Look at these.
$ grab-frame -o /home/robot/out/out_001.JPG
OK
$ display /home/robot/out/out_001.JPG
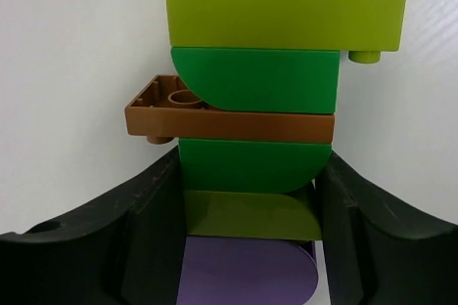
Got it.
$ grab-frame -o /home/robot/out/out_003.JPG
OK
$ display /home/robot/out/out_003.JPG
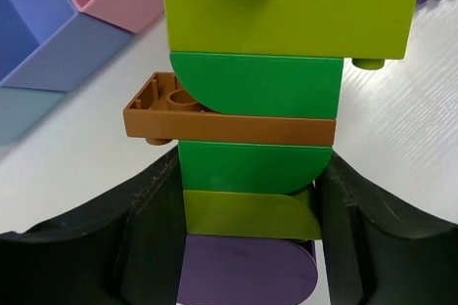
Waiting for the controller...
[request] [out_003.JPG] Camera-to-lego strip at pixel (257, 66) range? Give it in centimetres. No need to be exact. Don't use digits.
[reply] Eleven centimetres
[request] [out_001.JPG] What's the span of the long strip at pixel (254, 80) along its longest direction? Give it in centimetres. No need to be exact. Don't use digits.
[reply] Four centimetres
